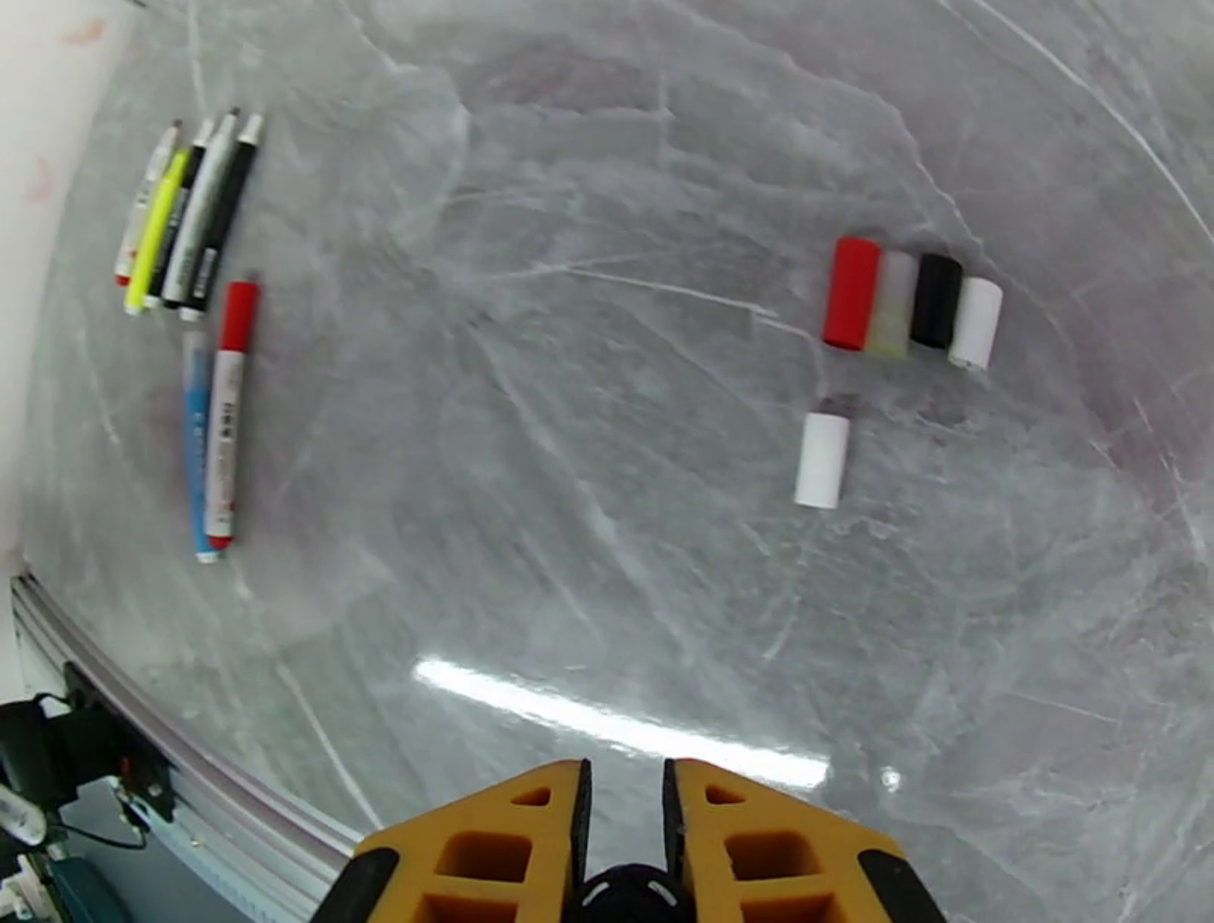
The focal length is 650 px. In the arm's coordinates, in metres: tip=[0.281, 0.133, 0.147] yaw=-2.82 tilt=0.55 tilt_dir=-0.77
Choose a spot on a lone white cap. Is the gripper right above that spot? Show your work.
Lone white cap: pixel (823, 459)
Spot straight below the gripper: (738, 599)
Offset right in the picture ~ 0.029 m
Offset up in the picture ~ 0.050 m
Picture right, in the arm's axes = (cos(yaw), sin(yaw)) = (cos(-2.82), sin(-2.82)) = (-0.949, -0.316)
Picture up, in the arm's axes = (-sin(yaw), cos(yaw)) = (0.316, -0.949)
Move = offset right * picture right + offset up * picture up = 0.029 * (-0.949, -0.316) + 0.050 * (0.316, -0.949) = (-0.012, -0.057) m
New position = tip + move = (0.281, 0.133) + (-0.012, -0.057) = (0.269, 0.076) m
Length of the move = sqrt((-0.012)**2 + (-0.057)**2) = 0.058 m
Lined up (within 0.02 m)? 0.058 >= 0.02, so no
